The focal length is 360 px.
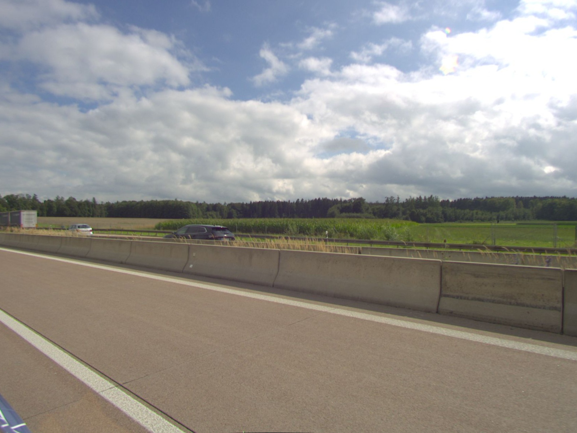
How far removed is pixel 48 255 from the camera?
16300mm

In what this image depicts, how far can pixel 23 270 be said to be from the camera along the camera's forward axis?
1102cm

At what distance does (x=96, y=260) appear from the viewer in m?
13.9

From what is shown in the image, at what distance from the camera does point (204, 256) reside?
9810mm

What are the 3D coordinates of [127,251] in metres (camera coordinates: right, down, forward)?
(-5.75, 1.22, 12.65)

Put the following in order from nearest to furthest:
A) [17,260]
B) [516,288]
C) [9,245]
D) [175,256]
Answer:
1. [516,288]
2. [175,256]
3. [17,260]
4. [9,245]

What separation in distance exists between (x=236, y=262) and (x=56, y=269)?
6554 mm

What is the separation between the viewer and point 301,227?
169 feet

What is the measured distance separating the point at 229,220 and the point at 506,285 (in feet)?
209

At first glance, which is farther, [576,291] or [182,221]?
[182,221]

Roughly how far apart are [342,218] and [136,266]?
42.9 meters

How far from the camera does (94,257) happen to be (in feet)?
46.0

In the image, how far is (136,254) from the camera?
1222 centimetres

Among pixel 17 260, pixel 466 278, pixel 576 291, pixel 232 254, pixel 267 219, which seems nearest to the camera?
pixel 576 291

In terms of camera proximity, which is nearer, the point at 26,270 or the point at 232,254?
the point at 232,254

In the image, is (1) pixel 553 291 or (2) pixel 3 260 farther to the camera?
(2) pixel 3 260

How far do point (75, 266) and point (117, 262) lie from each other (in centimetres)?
132

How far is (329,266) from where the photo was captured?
23.8 ft

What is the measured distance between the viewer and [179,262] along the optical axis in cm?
1049

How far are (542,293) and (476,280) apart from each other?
0.80 metres

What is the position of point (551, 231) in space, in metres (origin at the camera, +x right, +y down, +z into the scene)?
(20.41, 1.17, 28.84)

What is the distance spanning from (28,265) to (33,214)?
6242cm

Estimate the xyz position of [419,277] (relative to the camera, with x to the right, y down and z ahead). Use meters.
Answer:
(2.19, 0.99, 6.12)
